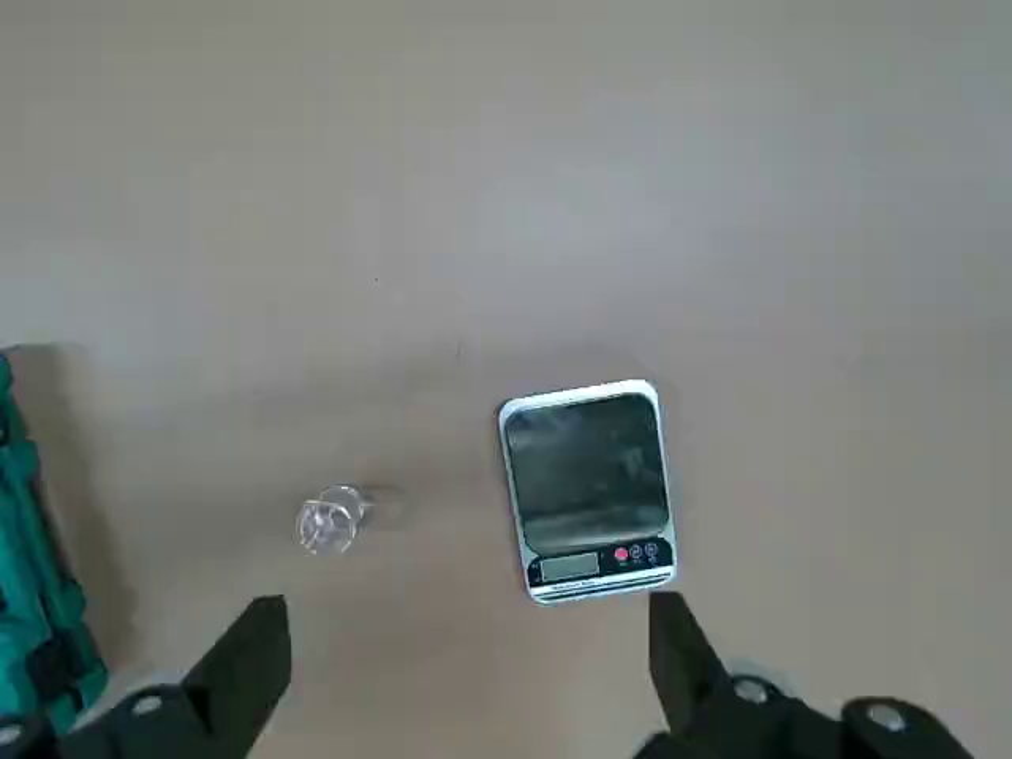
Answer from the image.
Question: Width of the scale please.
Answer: 14.2 centimeters

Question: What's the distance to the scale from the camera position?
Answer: 55.2 centimeters

